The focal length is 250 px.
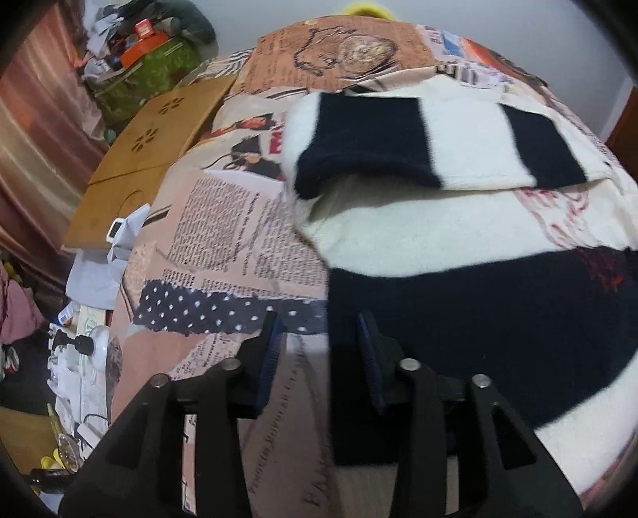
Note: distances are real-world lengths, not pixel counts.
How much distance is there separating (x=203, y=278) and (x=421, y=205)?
6.41 inches

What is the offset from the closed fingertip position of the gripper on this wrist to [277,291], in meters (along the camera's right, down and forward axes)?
(-0.027, -0.013, 0.026)

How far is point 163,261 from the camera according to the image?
0.580ft

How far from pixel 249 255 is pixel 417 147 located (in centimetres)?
14.8

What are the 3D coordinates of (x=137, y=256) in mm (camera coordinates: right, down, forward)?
(-172, -1, 184)

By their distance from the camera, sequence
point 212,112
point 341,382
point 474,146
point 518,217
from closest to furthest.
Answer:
point 341,382 → point 518,217 → point 474,146 → point 212,112

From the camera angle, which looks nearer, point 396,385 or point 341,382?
point 396,385

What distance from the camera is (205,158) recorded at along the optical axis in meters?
0.222

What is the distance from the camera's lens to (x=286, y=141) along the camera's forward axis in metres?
0.180

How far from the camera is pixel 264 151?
21.7cm

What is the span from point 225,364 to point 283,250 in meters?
0.103

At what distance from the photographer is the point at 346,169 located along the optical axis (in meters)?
0.138

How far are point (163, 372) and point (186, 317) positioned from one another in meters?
0.047

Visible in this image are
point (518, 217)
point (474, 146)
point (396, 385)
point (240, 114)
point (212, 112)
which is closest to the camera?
point (396, 385)

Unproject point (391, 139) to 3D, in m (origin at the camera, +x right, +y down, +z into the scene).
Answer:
(0.054, -0.090, 0.166)

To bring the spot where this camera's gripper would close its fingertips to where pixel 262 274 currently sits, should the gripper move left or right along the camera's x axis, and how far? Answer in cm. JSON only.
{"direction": "left", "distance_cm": 3.8}

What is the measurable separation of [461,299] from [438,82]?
0.294 meters

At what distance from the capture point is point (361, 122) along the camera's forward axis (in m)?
0.177

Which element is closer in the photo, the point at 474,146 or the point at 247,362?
the point at 247,362

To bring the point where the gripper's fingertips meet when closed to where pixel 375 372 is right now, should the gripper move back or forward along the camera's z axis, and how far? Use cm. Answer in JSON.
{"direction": "back", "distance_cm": 5.4}

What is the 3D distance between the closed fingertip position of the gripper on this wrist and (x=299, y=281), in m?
0.036

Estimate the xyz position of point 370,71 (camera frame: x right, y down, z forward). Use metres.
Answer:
(0.096, -0.355, 0.361)

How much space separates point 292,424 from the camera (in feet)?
0.333

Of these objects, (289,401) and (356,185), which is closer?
(289,401)

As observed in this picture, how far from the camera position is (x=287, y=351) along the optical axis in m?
0.132

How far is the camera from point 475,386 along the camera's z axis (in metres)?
0.062

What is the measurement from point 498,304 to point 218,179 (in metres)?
0.229
